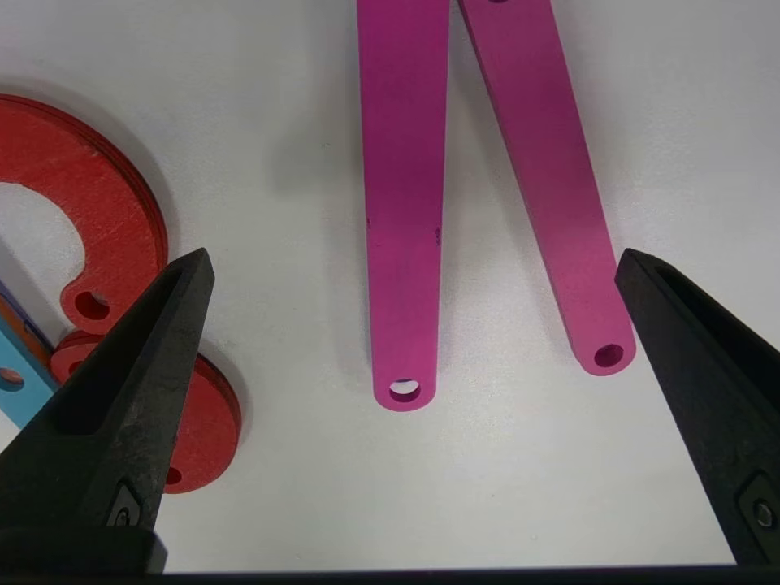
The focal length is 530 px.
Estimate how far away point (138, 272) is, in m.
0.144
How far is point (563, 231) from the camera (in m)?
0.142
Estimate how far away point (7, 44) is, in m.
0.121
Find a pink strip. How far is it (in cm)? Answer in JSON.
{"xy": [512, 25], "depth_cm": 11.6}
